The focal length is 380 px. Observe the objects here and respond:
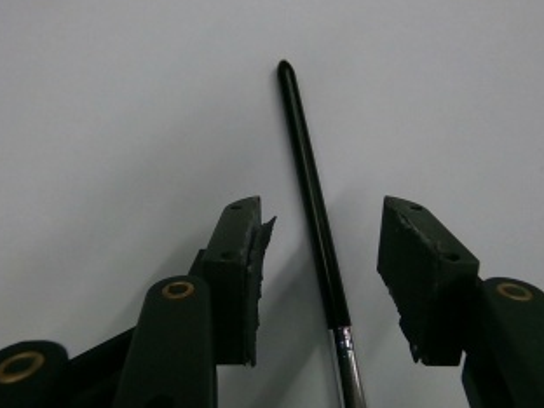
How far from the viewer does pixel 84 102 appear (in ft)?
0.49

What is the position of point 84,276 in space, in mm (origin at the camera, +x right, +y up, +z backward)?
(-62, -24, -128)

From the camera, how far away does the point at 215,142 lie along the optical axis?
0.14m

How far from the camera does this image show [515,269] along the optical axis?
13.0 centimetres

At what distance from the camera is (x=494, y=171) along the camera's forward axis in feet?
0.47

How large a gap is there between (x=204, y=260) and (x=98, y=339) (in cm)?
7.2

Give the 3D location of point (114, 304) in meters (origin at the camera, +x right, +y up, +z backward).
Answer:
(-0.051, -0.033, -0.125)

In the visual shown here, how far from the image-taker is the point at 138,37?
161 mm

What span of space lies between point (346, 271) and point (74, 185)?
0.10 m

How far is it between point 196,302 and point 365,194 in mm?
89

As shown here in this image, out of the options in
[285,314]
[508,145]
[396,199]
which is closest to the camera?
[396,199]

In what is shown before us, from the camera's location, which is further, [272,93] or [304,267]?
[272,93]

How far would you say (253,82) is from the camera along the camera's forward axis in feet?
0.51

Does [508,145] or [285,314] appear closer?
[285,314]

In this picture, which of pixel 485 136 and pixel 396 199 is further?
pixel 485 136

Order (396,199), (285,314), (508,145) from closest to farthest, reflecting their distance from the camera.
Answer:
(396,199) → (285,314) → (508,145)

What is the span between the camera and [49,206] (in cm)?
13.7

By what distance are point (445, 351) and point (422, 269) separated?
1.7cm

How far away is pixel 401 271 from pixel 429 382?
0.06 metres

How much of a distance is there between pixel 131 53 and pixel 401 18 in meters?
0.12

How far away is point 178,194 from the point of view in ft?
0.45

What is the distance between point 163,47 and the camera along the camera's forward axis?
159 millimetres

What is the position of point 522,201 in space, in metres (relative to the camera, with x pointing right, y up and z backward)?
(0.095, 0.001, -0.138)
